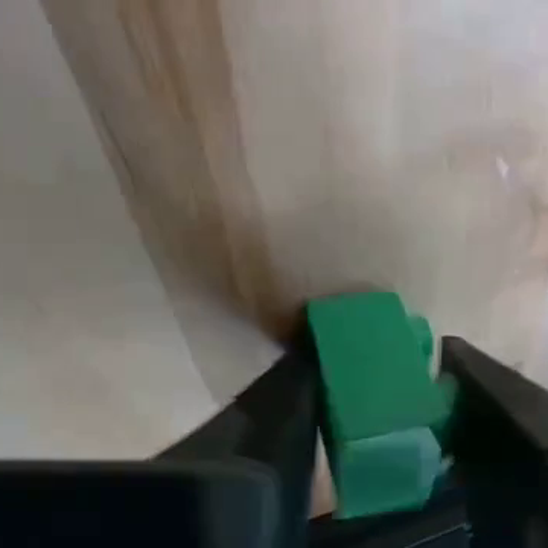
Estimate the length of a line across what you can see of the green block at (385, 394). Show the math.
True size ≈ 4.3 cm
Opposite edges: (371, 292), (402, 510)
Apparent size = √((402 - 371)² + (510 - 292)²) = 220 px
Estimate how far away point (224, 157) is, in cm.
8.1
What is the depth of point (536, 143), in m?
0.101
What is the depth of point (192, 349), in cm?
10.9
